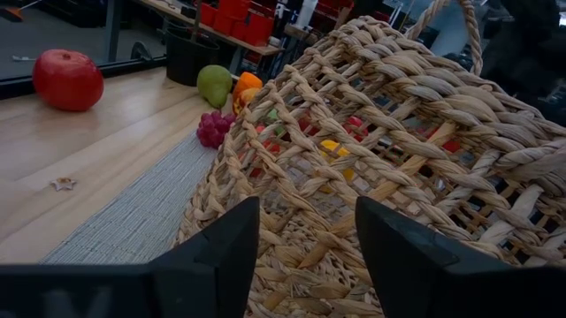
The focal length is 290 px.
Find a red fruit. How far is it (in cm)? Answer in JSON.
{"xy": [67, 75], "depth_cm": 37.3}
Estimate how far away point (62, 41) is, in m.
3.106
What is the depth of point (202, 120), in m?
0.439
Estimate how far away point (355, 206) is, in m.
0.105
